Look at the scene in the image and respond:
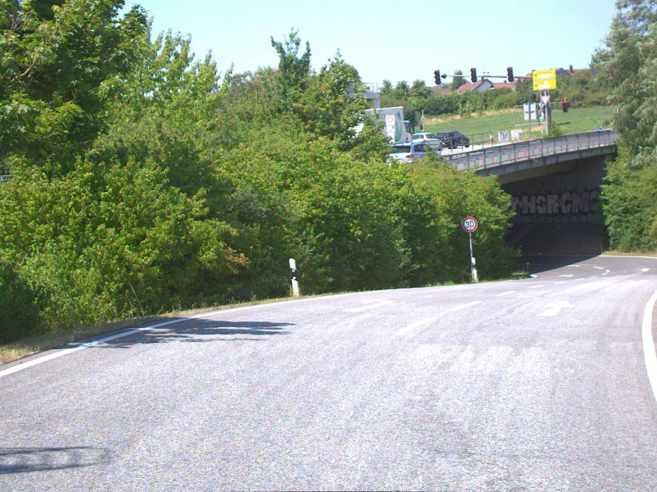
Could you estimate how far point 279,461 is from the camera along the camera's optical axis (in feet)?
28.5

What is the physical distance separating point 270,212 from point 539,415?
2007 cm

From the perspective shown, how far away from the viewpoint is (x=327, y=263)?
35.4m

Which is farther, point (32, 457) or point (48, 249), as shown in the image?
point (48, 249)

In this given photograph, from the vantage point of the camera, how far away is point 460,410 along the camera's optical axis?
11128 millimetres

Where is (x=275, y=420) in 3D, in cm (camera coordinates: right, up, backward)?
(-39, -127, -1035)

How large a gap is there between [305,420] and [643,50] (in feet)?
146

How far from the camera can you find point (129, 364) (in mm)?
13892

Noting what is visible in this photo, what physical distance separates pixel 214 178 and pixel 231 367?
1588 cm

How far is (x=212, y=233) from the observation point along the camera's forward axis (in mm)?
26584

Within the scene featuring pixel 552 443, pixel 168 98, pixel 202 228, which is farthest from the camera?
pixel 168 98

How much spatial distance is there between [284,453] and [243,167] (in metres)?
22.4

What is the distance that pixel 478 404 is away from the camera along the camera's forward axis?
11378mm

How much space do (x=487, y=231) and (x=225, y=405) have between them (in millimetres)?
44356

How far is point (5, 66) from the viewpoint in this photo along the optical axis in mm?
15697

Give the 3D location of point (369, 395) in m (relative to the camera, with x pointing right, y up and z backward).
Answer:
(0.35, -1.26, -11.91)

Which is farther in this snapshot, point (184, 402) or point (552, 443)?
point (184, 402)

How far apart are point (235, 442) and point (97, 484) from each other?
151 cm

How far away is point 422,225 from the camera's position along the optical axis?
4816cm

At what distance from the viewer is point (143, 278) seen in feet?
81.5

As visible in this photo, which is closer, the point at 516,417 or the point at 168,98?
the point at 516,417

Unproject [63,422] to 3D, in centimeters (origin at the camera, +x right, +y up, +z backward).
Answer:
(-191, -126, -1013)

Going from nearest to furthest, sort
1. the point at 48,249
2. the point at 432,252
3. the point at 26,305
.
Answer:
the point at 26,305 < the point at 48,249 < the point at 432,252
